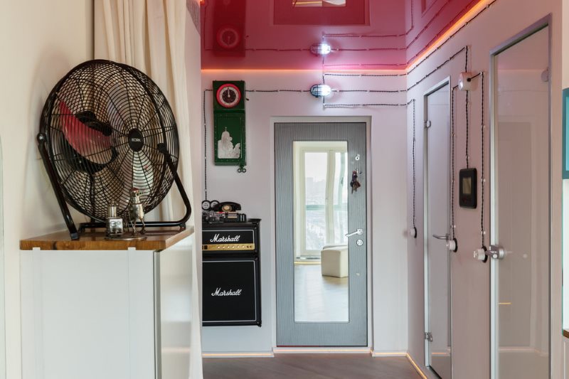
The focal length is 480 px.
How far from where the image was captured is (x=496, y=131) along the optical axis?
249cm

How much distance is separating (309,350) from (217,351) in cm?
82

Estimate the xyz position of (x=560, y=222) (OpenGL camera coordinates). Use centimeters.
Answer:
(105, -13, -184)

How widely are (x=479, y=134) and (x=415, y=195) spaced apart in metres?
1.33

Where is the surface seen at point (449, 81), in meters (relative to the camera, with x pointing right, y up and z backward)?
(1.06, 0.70, -3.12)

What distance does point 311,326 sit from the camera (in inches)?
173

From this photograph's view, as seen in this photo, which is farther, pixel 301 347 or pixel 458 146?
pixel 301 347

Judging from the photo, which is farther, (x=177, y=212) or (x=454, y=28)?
(x=454, y=28)

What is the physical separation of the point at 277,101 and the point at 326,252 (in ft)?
4.69

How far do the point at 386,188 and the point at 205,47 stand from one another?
2.00 meters

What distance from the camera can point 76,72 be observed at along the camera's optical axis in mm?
1534

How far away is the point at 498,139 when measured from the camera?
2482mm

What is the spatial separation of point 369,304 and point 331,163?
132 centimetres

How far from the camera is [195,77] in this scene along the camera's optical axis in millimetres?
2723

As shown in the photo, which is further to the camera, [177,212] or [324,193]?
[324,193]

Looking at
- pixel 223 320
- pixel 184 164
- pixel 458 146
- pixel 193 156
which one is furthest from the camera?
pixel 223 320

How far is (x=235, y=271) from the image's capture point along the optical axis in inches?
156

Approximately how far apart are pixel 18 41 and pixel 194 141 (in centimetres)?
122

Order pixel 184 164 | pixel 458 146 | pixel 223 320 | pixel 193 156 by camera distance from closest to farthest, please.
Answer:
1. pixel 184 164
2. pixel 193 156
3. pixel 458 146
4. pixel 223 320

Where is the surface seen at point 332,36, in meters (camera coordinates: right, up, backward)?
(0.42, 1.33, -4.20)

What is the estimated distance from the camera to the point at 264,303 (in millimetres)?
4258

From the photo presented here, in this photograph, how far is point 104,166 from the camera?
1.59m

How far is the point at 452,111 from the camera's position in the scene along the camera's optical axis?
10.0 ft
